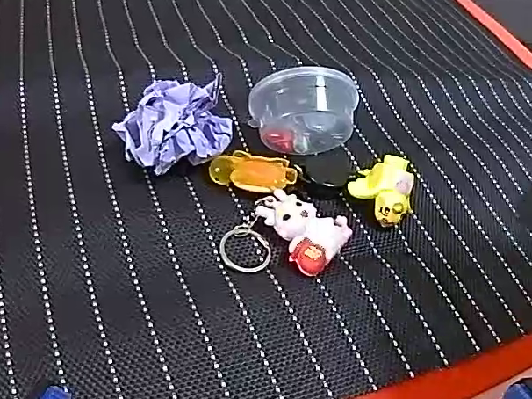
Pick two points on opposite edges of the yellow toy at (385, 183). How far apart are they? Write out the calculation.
Real size ≈ 3.0 cm
Edge pixels: (370, 168), (410, 209)
Size in the image = √((410 - 370)² + (209 - 168)²) = 57 px
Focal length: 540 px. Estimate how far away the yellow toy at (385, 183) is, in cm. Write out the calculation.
Distance from the camera = focal length · real size / size in the image = 540 · 3.0 / 57 = 28.4 cm
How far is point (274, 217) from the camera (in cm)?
25.7
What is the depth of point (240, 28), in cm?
38.6
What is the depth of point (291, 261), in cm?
25.6
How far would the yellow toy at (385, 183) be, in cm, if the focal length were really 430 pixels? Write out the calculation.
Distance from the camera = focal length · real size / size in the image = 430 · 3.0 / 57 = 22.6 cm
